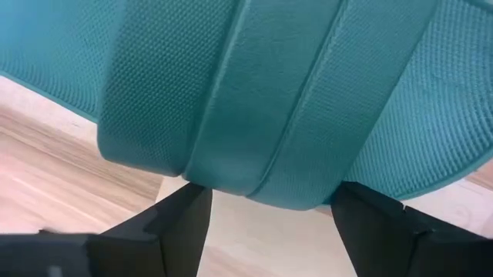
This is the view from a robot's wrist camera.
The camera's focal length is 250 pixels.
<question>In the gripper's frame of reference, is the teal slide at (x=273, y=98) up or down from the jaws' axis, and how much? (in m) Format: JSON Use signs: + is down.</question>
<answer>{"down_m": -0.041}</answer>
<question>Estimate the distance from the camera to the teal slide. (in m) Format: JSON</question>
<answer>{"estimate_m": 0.072}</answer>
